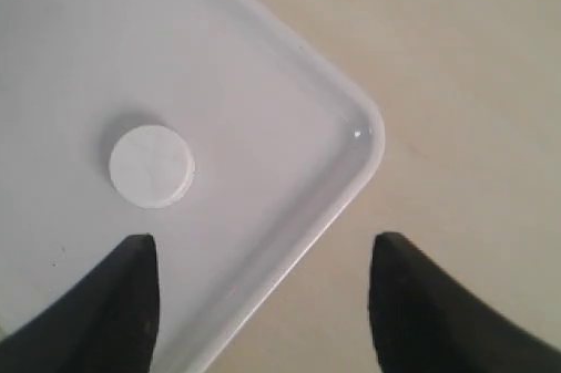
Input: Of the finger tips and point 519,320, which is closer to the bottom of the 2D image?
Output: point 519,320
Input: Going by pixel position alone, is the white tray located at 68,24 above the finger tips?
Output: yes
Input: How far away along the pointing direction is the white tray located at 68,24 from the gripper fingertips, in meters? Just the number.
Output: 0.190
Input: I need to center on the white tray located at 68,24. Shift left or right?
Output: left
